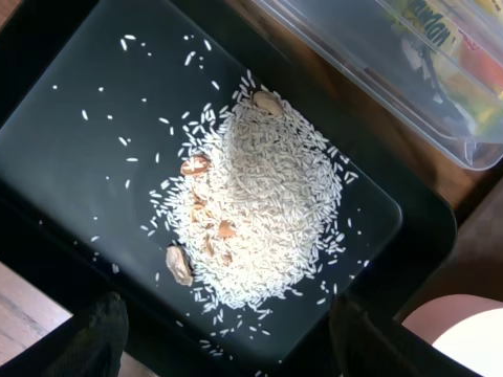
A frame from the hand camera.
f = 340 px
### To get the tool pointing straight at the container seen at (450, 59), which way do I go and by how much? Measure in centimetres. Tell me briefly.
Correction is 11.4 cm to the right and 5.6 cm up.

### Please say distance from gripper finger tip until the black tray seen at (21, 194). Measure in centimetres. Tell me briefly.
approx 18.5 cm

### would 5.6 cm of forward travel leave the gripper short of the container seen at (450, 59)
yes

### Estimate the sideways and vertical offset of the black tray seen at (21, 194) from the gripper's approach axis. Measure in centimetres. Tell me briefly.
It's 13.3 cm to the left and 2.8 cm down.

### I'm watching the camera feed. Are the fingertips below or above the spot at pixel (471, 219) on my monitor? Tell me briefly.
In the image, the fingertips are below the spot at pixel (471, 219).

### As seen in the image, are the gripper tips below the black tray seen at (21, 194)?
Yes.

